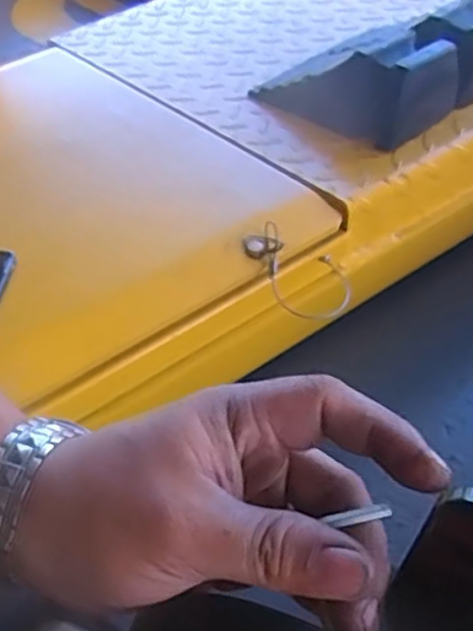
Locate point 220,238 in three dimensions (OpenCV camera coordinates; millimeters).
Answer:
(-12, -57, 548)

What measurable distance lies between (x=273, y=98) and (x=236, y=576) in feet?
1.809

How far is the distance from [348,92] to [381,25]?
8.80 inches

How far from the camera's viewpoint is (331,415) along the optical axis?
0.239 metres

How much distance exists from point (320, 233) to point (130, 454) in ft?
1.155

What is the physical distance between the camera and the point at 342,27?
808mm

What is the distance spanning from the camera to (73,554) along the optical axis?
0.746ft

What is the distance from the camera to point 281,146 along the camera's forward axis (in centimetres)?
63.4

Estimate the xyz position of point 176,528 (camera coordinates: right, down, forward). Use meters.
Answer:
(-0.018, 0.064, 0.214)

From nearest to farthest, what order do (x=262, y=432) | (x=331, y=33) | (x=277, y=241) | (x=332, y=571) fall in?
1. (x=332, y=571)
2. (x=262, y=432)
3. (x=277, y=241)
4. (x=331, y=33)

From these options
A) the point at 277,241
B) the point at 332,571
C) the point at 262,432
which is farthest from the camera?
the point at 277,241

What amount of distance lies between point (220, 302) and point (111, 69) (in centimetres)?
39.9

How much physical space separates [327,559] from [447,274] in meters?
0.647

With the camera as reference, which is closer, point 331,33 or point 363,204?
point 363,204

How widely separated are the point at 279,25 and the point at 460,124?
0.301 m

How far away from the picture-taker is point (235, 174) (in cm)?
61.1

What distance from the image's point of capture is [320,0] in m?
0.891

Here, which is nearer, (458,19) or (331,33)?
(458,19)

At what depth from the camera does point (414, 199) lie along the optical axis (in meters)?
0.608

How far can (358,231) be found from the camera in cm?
58.1

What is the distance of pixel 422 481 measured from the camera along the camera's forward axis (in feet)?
0.747

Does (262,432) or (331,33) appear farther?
(331,33)

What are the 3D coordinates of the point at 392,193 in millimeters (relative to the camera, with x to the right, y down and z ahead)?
(123, -96, 590)
